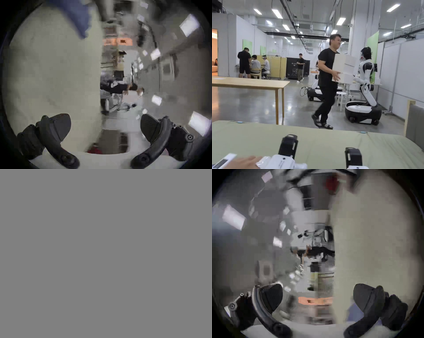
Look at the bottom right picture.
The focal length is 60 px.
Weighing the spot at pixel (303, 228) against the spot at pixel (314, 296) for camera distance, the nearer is the spot at pixel (303, 228).
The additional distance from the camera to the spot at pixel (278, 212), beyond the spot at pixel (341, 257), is 239mm.
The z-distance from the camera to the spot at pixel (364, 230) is 349mm.
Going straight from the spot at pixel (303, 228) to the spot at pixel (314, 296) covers 6882mm.
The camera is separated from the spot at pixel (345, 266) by 678mm.
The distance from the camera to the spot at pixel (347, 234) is 593mm.
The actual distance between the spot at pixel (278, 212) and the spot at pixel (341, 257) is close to 1595mm.
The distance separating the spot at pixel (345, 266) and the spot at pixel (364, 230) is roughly 451mm.
